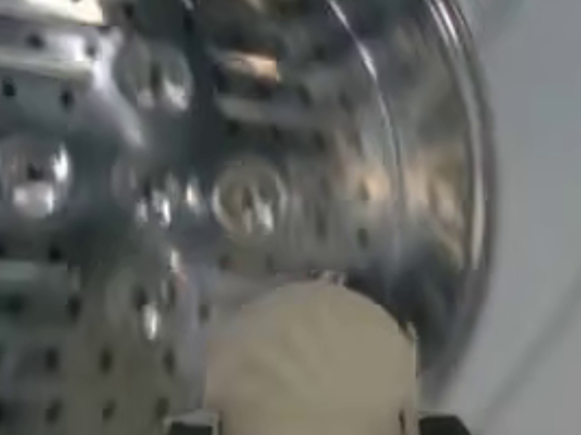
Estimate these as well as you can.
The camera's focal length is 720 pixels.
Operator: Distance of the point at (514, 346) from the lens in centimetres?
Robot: 62.4
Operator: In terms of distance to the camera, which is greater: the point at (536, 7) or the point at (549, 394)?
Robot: point at (536, 7)
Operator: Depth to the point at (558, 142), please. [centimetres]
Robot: 69.0
